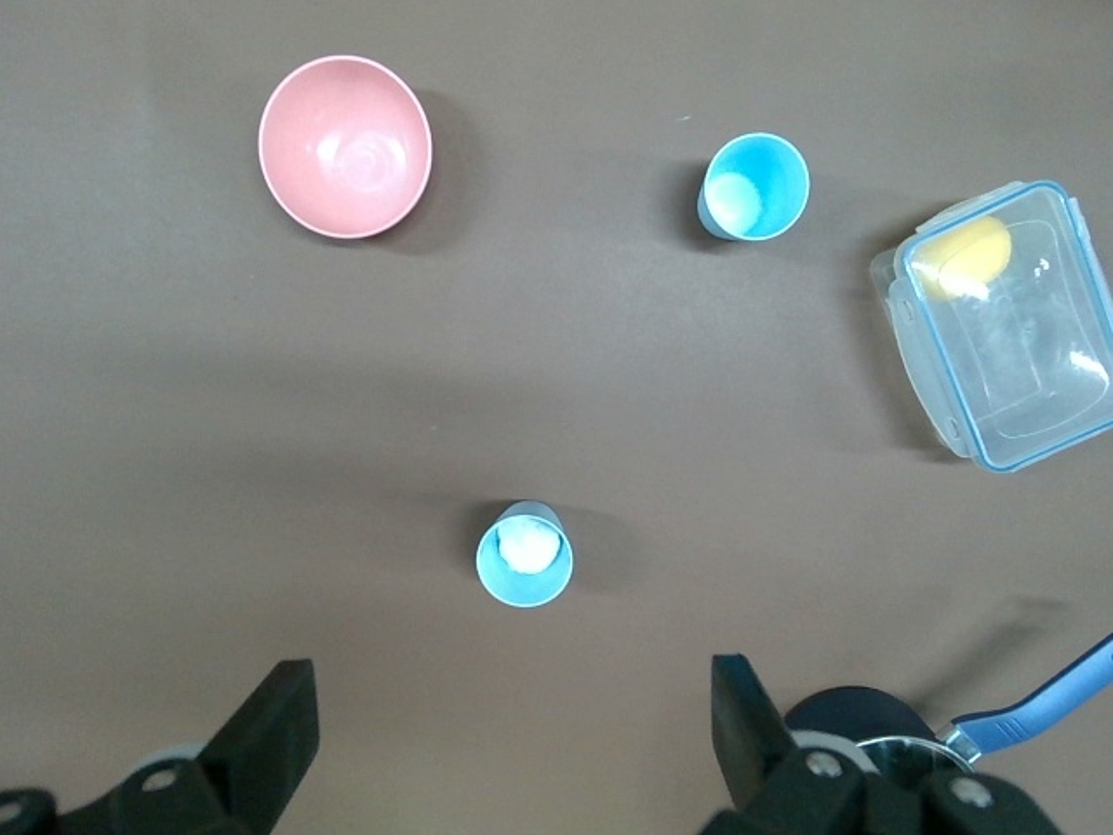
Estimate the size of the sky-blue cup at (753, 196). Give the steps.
Physical span ≈ 8.2 cm
Edges: (753, 134), (753, 239)
Apparent span = 239 - 134 = 105 px
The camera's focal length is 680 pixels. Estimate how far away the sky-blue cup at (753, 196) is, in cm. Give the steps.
Distance = focal length · physical span / apparent span = 680 · 8.2 / 105 = 53.1 cm
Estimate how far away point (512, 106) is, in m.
0.551
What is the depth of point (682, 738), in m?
0.640
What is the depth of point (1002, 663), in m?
0.623
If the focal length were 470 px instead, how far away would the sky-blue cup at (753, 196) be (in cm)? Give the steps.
Distance = focal length · physical span / apparent span = 470 · 8.2 / 105 = 36.7 cm
